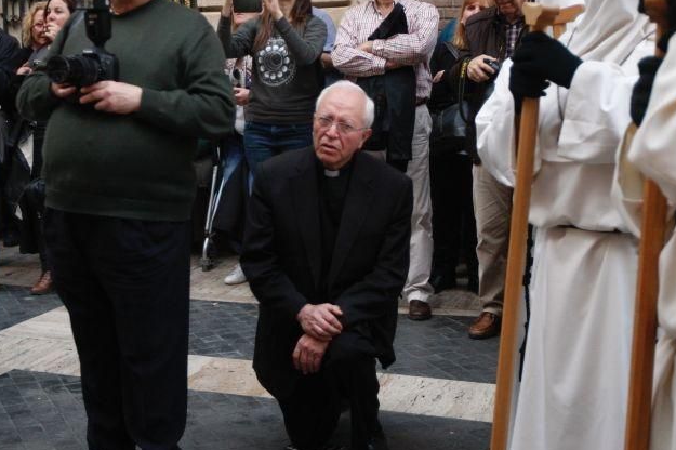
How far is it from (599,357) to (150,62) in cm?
193

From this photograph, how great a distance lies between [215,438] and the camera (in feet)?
16.7

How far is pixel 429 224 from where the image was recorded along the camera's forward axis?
755 centimetres

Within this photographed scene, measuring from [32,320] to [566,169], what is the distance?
15.0ft

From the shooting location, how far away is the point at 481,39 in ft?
22.0

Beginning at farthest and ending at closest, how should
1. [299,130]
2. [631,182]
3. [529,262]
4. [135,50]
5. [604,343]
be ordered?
[299,130] > [529,262] > [135,50] > [604,343] > [631,182]

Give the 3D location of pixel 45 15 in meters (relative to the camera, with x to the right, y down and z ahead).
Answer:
(-2.13, -1.53, 8.15)

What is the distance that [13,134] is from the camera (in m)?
8.20

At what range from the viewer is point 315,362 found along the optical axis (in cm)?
460

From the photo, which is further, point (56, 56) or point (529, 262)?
point (529, 262)

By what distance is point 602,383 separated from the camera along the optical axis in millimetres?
3546

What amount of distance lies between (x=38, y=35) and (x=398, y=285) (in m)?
4.62

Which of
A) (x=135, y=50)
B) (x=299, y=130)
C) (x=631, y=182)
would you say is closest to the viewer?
(x=631, y=182)

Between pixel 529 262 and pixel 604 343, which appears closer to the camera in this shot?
pixel 604 343

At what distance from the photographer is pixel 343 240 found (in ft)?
15.4

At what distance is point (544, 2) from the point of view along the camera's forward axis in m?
4.54

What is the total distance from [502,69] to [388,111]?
3.34 metres

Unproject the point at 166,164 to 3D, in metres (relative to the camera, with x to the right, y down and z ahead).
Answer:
(-0.65, -0.23, 4.23)

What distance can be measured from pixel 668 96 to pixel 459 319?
4879 millimetres

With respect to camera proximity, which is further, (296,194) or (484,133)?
(296,194)

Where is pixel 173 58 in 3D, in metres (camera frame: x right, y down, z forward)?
(-0.62, -0.62, 4.22)

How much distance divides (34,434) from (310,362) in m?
1.42

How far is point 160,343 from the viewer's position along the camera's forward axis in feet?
14.2
